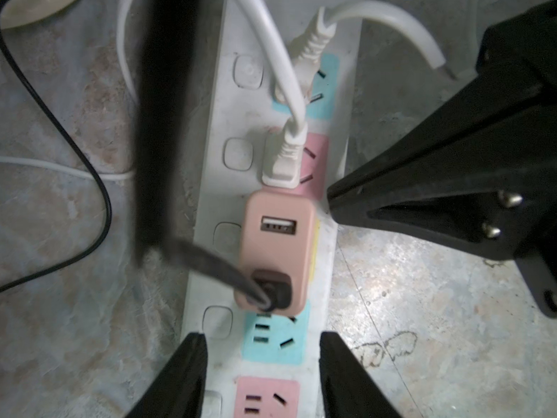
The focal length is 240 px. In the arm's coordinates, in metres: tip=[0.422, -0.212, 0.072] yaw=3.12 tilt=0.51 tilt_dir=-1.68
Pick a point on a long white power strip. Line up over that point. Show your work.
Long white power strip: at (256, 367)
Going straight down, the gripper lands at: (260, 311)
Gap right in the picture ≈ -0.002 m
Gap up in the picture ≈ -0.028 m
Picture right, in the arm's axes = (cos(yaw), sin(yaw)) = (cos(3.12), sin(3.12)) = (-1.000, 0.022)
Picture up, in the arm's axes = (-sin(yaw), cos(yaw)) = (-0.022, -1.000)
Move = gap right · picture right + gap up · picture up = -0.002 · (-1.000, 0.022) + (-0.028) · (-0.022, -1.000) = (0.003, 0.028) m
Goal = tip + move = (0.422, -0.212) + (0.003, 0.028) = (0.425, -0.184) m
Distance to move = √(0.003² + 0.028²) = 0.028 m
Lined up to begin with (within 0.02 m)? 0.028 ≥ 0.02, so no
